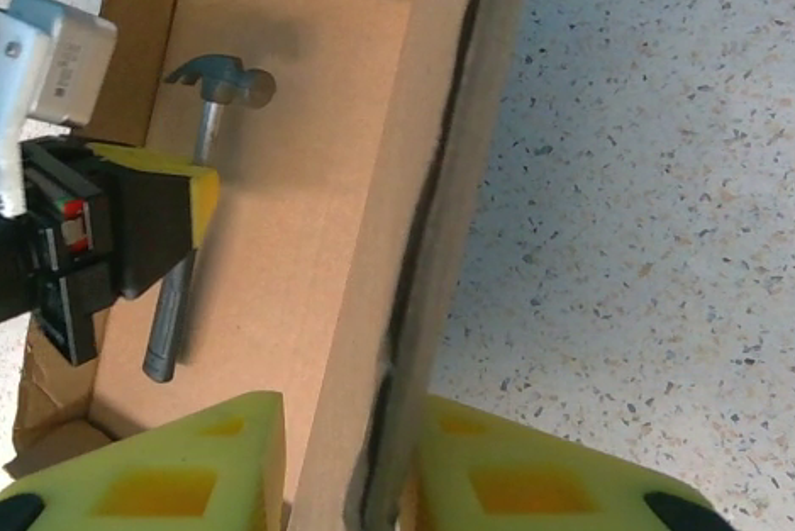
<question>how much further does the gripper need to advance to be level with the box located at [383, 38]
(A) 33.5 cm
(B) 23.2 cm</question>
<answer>B</answer>
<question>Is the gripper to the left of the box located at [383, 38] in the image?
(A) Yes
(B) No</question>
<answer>A</answer>
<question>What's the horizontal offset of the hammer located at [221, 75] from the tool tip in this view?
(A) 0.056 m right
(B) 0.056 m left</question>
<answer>B</answer>
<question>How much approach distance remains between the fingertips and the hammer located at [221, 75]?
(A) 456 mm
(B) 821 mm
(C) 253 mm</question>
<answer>C</answer>
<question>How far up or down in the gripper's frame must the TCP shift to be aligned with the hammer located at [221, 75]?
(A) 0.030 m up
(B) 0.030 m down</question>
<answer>B</answer>
